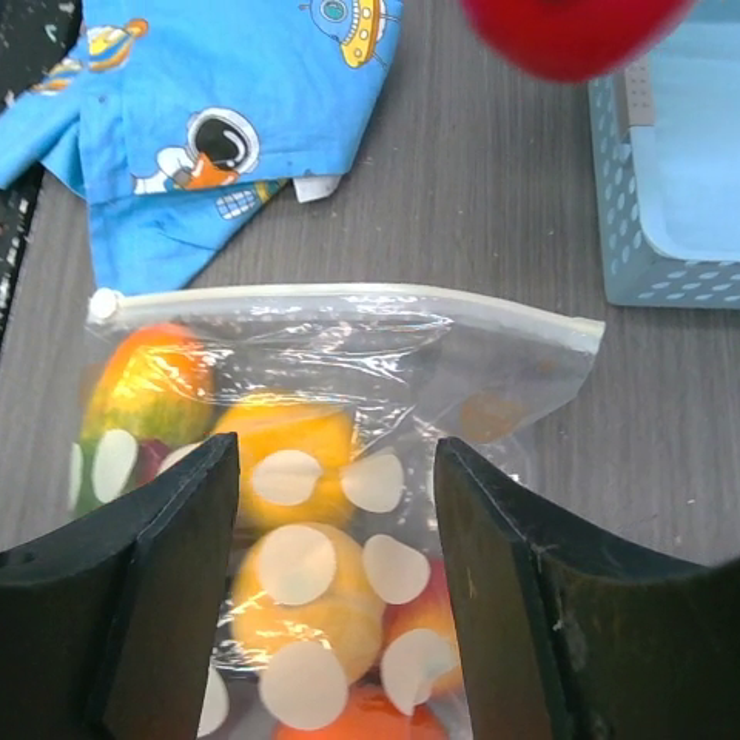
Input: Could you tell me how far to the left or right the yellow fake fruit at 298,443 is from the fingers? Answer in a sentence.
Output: The side-to-side move that centers the gripper on the yellow fake fruit at 298,443 is 0.7 inches to the left.
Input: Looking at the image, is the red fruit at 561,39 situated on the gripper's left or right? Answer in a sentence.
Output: The lateral correction needed for the red fruit at 561,39 is to the right.
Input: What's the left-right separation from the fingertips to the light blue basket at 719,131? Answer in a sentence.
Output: Lining my fingers up with the light blue basket at 719,131 takes a sideways move of 8.9 inches to the right.
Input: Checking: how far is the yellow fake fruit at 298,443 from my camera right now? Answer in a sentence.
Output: Along the camera's viewing axis, the yellow fake fruit at 298,443 is 10.0 inches out.
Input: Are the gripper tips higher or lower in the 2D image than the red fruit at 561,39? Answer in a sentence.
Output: In the 2D image, the gripper tips appear lower than the red fruit at 561,39.
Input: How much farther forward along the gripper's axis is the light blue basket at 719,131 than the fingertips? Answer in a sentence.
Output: The axial distance from the jaws to the light blue basket at 719,131 is 10.2 inches.
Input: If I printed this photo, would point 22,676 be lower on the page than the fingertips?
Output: Yes.
